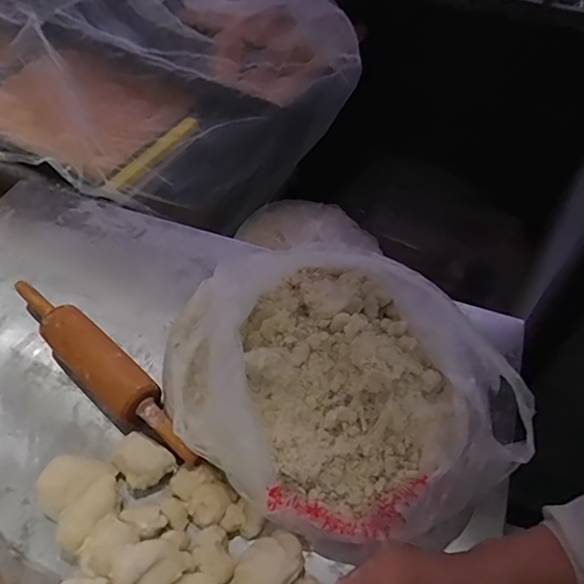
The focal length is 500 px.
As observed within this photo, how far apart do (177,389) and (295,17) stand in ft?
2.712

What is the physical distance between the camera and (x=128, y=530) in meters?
0.457

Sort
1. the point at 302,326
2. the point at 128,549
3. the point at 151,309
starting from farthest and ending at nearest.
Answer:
the point at 151,309, the point at 302,326, the point at 128,549

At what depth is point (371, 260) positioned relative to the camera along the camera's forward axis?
561mm

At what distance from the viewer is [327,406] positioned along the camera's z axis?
1.758 ft

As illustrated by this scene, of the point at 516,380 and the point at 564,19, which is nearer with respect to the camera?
the point at 516,380

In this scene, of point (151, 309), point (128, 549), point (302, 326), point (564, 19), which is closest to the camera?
point (128, 549)

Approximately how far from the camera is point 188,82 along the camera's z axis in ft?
3.203

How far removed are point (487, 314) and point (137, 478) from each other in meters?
0.459

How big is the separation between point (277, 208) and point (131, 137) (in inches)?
12.14

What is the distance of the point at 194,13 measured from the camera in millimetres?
1164

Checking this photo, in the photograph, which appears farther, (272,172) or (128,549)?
(272,172)

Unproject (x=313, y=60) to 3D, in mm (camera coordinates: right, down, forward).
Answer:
(42, -451, 979)

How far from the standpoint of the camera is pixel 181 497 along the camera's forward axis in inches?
19.59

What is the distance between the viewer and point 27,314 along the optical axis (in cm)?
64.7

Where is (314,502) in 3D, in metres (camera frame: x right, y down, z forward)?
(0.021, 0.197, 0.471)

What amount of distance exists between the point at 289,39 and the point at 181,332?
742 millimetres

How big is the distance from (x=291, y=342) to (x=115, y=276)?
0.955ft

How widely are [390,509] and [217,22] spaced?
3.562ft

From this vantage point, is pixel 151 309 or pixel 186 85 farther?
pixel 186 85

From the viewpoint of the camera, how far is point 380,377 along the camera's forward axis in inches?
20.02

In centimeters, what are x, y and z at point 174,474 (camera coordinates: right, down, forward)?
(-11.9, 18.6, 51.2)

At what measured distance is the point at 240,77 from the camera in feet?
3.213
